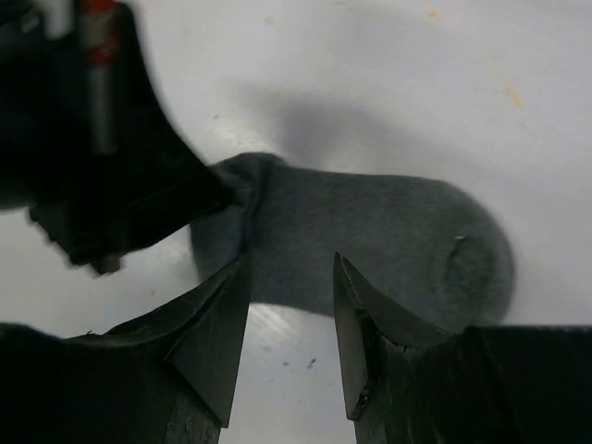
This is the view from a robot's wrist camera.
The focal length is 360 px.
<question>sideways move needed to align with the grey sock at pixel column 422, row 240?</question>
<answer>From here, 0.070 m right.</answer>
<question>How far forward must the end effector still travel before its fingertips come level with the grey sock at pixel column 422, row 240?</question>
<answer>Roughly 0.037 m ahead of the tips.</answer>
